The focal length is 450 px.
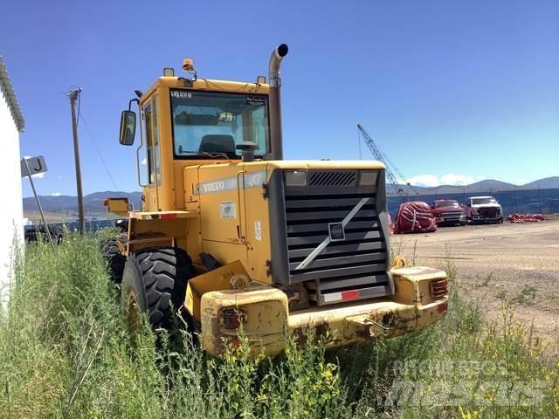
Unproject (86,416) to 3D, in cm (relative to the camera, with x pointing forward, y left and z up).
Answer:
(303, 129, -138)

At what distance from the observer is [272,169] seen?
3656mm

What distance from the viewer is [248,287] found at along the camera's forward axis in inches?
144

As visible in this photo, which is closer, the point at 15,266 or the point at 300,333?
the point at 300,333

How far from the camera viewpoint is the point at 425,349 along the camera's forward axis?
444 cm

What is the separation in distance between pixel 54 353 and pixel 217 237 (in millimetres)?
1898

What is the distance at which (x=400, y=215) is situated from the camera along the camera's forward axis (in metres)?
24.9

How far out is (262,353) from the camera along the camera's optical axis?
3193 millimetres

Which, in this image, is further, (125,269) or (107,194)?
(107,194)

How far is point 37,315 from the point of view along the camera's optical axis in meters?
5.14

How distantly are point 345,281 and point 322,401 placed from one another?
4.04ft

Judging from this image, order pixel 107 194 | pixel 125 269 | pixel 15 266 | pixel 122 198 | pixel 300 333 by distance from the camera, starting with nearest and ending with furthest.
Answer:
pixel 300 333
pixel 125 269
pixel 15 266
pixel 122 198
pixel 107 194

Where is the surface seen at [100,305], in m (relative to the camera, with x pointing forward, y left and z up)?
(4.26, 1.68, -0.90)

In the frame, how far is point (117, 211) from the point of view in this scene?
23.9 feet

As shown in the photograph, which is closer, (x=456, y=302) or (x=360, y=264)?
(x=360, y=264)

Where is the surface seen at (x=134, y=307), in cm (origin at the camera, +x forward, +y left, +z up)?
(470, 150, -102)

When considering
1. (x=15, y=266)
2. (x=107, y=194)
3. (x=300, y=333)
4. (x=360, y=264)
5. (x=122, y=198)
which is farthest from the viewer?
(x=107, y=194)

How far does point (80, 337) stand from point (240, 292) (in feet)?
4.16

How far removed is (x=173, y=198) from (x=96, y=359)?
2010 millimetres

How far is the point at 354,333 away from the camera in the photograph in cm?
351

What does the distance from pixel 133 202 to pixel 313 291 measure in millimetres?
4281

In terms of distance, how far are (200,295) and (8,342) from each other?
188cm

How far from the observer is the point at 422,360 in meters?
4.27
